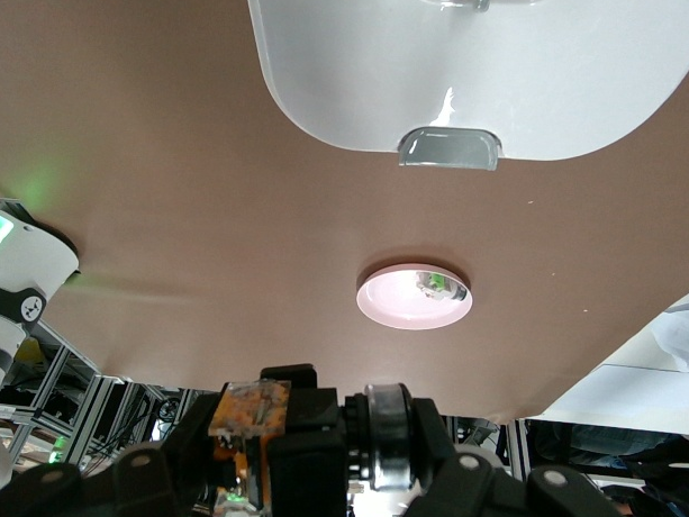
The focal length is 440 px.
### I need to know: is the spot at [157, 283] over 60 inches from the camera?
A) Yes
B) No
B) No

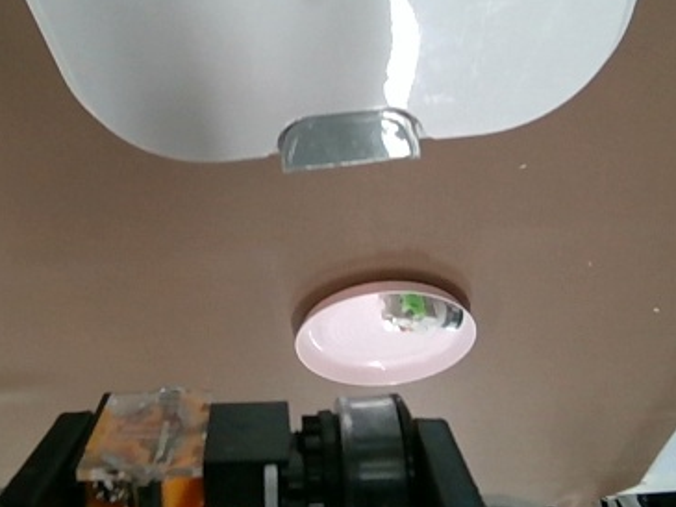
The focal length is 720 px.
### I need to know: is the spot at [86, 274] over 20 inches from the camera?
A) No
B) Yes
B) Yes

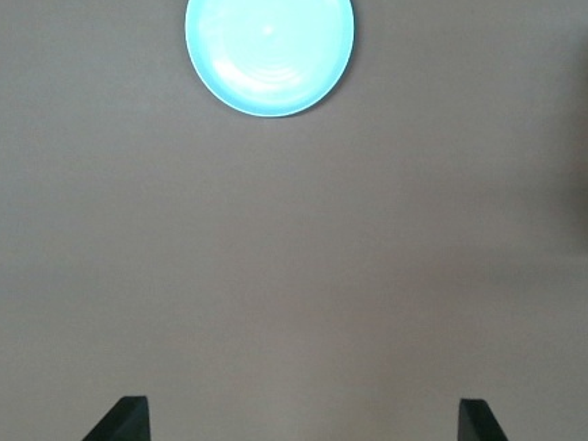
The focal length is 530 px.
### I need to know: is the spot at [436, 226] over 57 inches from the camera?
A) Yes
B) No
B) No

